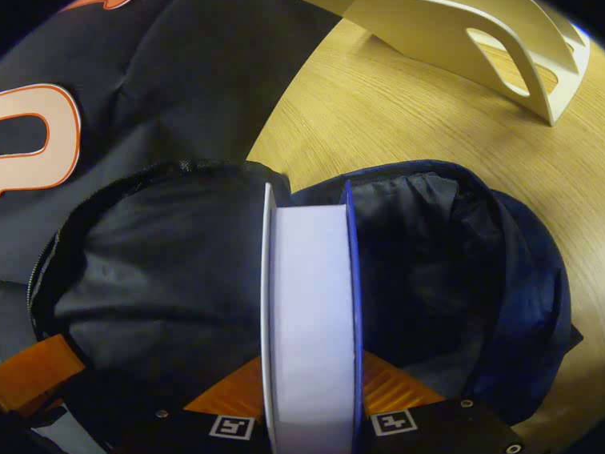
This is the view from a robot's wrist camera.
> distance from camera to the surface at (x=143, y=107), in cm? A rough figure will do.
35 cm
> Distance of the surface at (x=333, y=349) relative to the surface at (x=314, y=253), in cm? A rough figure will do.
5 cm
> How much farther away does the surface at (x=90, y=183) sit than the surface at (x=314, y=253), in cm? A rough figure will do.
26 cm
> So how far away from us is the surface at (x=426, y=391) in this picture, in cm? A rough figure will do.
7 cm
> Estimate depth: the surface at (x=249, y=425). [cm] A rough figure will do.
6 cm
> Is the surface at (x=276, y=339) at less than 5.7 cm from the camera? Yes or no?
no
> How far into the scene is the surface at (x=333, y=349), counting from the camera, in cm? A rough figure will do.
10 cm
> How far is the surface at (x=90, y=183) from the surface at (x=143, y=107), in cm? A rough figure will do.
20 cm
